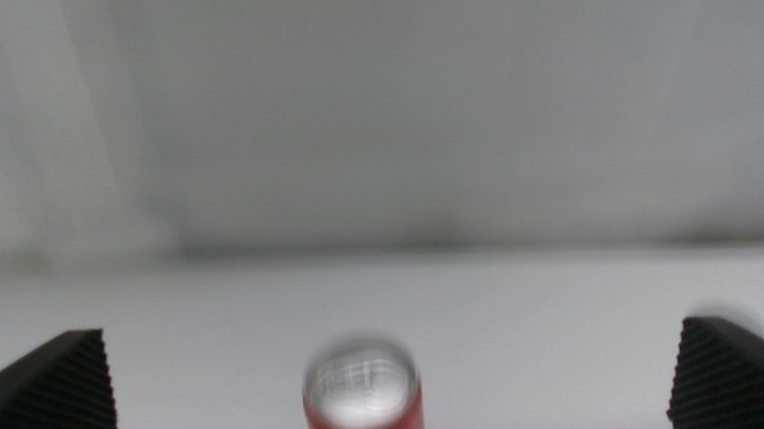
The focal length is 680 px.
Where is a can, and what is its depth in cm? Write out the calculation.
Pixel: (363, 407)
Endpoints: (303, 396), (421, 396)
Size in the image = 421 − 303 = 118 px
Actual size ≈ 5.5 cm
Distance from the camera = focal length × actual size ÷ size in the image = 680 × 5.5 ÷ 118 = 31.7 cm
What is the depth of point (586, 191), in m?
0.612
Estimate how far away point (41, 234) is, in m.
0.646
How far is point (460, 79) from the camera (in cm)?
54.3
